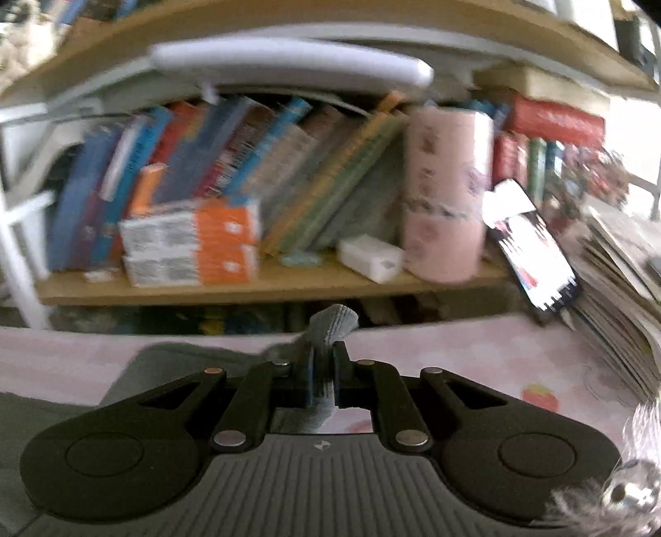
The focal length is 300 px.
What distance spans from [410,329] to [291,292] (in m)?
0.12

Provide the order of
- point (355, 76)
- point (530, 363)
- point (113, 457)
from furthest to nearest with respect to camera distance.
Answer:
point (530, 363) > point (355, 76) > point (113, 457)

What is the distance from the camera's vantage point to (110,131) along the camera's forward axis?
27.9 cm

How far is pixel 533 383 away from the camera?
205 mm

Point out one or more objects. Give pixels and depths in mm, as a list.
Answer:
- phone (533, 256): 277 mm
- pink cup (446, 194): 243 mm

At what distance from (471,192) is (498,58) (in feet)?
0.77

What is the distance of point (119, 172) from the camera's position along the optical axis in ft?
0.97

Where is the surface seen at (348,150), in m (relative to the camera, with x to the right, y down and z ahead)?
(0.029, -0.126, 0.294)

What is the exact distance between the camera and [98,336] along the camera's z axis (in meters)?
0.29

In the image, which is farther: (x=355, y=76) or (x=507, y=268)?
(x=507, y=268)

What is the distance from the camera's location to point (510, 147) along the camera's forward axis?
29.1cm

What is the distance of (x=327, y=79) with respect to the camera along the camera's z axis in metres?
0.22

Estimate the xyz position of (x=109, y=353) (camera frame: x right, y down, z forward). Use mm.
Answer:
(-223, 84, 265)

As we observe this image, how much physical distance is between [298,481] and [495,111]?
1.251 ft

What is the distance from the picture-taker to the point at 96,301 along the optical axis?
30.7cm

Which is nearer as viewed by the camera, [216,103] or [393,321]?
[216,103]

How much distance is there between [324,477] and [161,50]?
9.75 inches

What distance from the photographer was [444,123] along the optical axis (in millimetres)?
217
